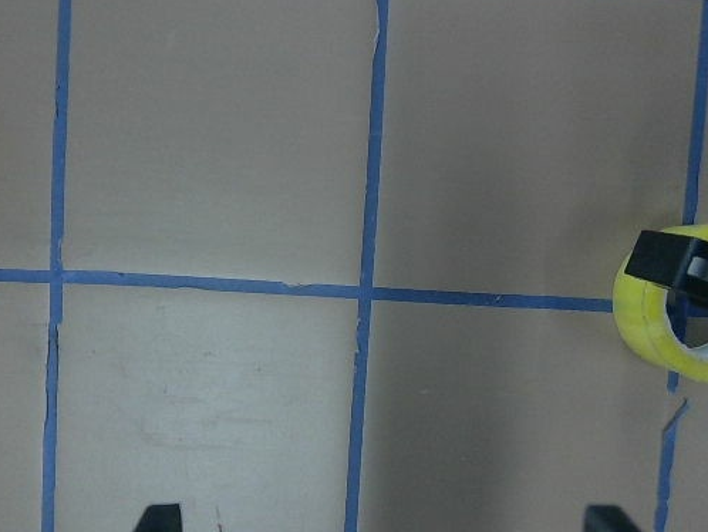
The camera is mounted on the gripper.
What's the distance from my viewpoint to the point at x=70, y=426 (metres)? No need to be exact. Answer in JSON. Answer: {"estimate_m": 0.50}
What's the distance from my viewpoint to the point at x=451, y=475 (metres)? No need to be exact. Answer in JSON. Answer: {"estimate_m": 0.51}
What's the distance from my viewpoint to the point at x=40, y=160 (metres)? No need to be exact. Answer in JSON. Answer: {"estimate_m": 0.50}
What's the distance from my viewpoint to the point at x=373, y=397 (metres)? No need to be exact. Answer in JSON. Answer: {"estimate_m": 0.51}
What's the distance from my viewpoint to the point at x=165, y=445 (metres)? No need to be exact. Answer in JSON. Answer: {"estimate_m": 0.51}
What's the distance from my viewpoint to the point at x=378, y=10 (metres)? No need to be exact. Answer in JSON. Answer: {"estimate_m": 0.50}
